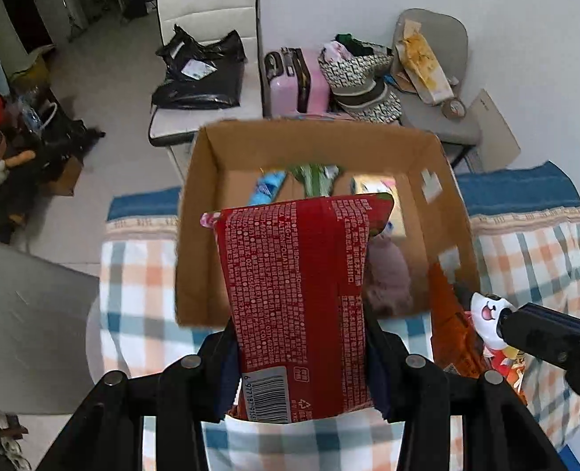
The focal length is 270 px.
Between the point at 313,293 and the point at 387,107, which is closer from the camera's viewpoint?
the point at 313,293

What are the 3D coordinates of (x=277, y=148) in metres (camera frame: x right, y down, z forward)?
(-0.018, -0.122, 0.367)

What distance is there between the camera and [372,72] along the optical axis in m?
0.83

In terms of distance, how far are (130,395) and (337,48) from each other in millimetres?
1096

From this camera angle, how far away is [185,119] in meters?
0.84

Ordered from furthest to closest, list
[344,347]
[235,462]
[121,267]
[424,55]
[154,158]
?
[154,158] > [424,55] > [121,267] > [235,462] > [344,347]

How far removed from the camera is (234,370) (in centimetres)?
8.1

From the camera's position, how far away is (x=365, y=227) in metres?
0.09

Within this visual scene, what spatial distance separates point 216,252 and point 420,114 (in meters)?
0.95

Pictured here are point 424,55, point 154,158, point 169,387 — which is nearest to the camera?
point 169,387

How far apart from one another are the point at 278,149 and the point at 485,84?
110.8cm

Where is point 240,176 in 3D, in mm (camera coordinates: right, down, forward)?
(-76, -91, 407)

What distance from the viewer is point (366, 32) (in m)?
0.87

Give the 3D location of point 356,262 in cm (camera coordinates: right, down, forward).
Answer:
(2.2, 0.9, 8.8)

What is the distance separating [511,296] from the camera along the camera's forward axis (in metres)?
0.35

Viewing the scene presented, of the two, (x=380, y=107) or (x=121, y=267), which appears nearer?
(x=121, y=267)

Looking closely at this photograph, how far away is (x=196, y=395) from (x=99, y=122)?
1986mm

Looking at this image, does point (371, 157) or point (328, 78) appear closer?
point (371, 157)

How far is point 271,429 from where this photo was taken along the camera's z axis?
276 millimetres

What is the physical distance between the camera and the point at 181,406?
2.17 inches

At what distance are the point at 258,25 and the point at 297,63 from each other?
9.49 inches

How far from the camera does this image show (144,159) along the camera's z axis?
1.28m

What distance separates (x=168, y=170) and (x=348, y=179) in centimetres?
113.2
